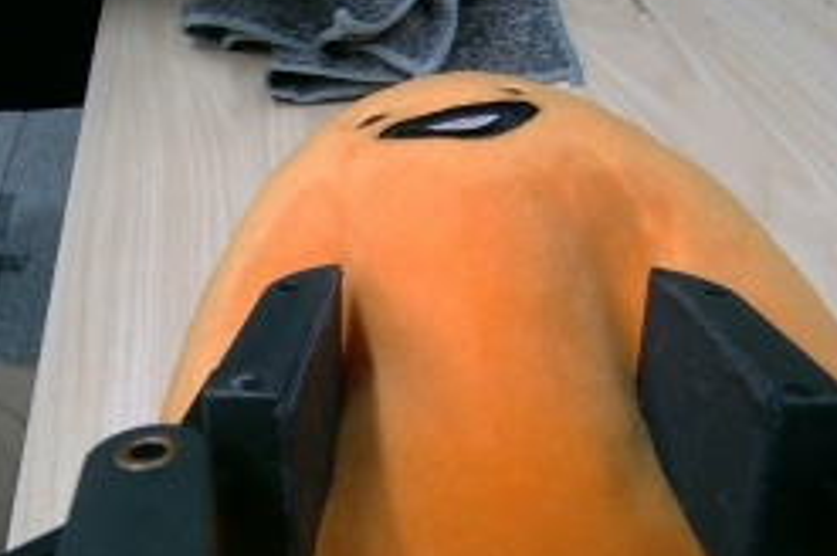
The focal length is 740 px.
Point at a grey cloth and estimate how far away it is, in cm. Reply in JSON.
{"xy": [428, 5], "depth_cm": 31.7}
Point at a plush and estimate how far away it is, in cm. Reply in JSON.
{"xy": [496, 208], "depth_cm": 11.0}
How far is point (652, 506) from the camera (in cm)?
8.9
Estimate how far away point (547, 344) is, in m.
0.096
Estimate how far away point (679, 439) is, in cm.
8.8
